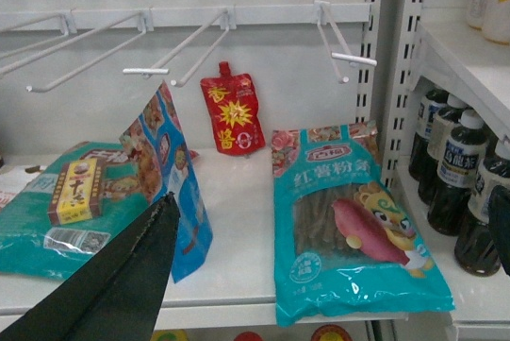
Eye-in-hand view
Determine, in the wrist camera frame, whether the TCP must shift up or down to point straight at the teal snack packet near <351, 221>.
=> To be aimed dead at the teal snack packet near <351, 221>, I should move in my camera view down.
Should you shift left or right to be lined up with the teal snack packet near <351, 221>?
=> For alignment with the teal snack packet near <351, 221>, the direction of travel is right.
